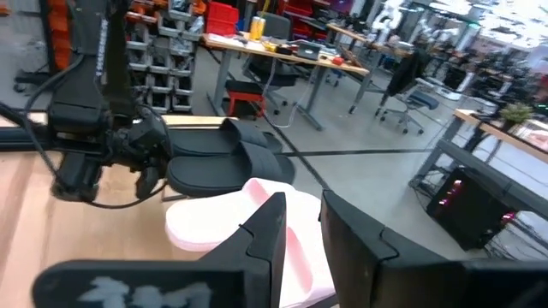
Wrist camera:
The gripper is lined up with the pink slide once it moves 11.3 centimetres to the left and 16.5 centimetres down.
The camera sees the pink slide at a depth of 38.9 centimetres.
